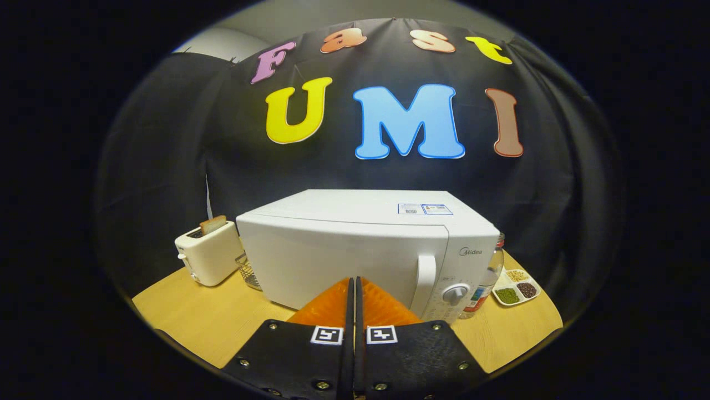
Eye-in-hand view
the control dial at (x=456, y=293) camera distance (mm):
196
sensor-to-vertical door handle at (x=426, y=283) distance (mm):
180
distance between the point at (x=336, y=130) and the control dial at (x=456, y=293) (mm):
612
